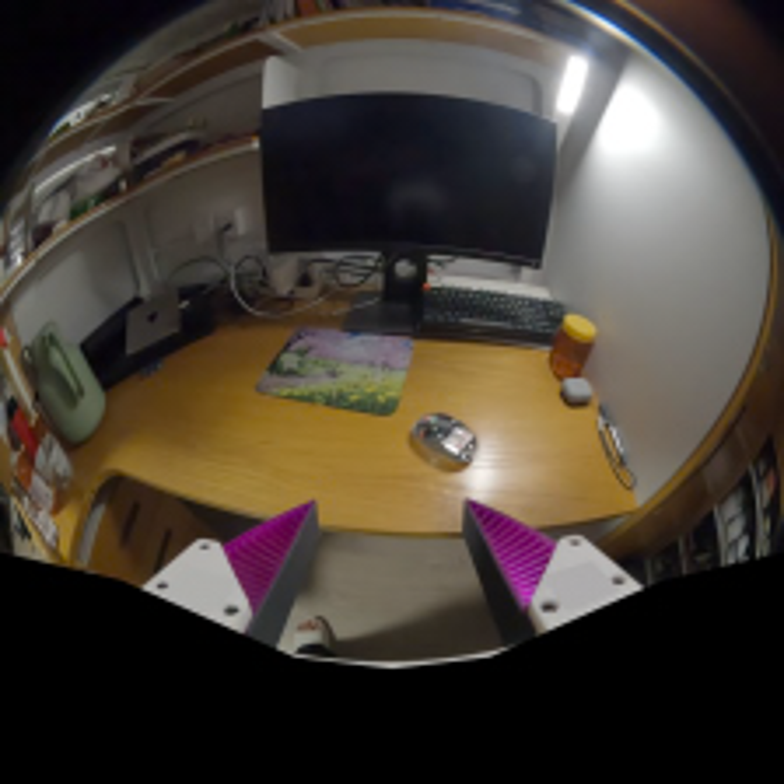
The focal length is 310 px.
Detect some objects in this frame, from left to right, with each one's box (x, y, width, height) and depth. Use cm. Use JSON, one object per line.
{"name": "silver laptop", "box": [126, 290, 56, 64], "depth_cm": 61.1}
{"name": "colorful mouse pad", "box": [256, 329, 157, 87], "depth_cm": 55.8}
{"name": "black computer monitor", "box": [262, 94, 294, 172], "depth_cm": 43.7}
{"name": "silver computer mouse", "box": [410, 413, 70, 56], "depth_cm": 42.3}
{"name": "black keyboard", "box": [420, 287, 144, 59], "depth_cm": 62.0}
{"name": "orange bottle", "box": [550, 315, 45, 63], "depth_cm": 52.2}

